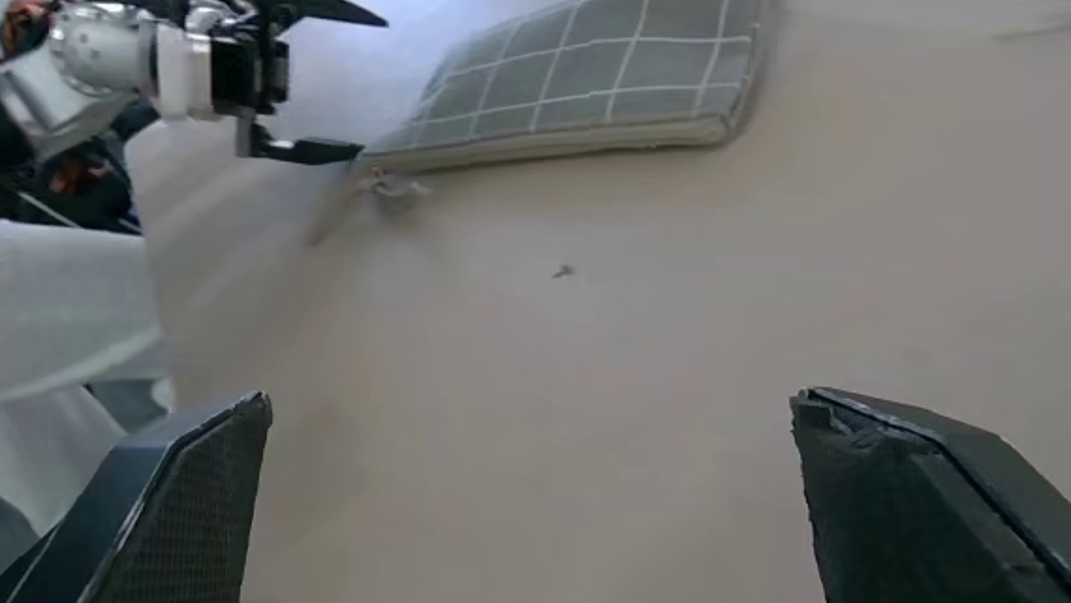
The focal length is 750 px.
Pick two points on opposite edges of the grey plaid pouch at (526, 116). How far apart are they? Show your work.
Physical size ≈ 20.6 cm
Edges: (391, 170), (761, 23)
Apparent size = √((761 - 391)² + (170 - 23)²) = 398 px
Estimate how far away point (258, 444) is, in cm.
9.6
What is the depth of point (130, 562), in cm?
6.2
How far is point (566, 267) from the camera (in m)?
0.30
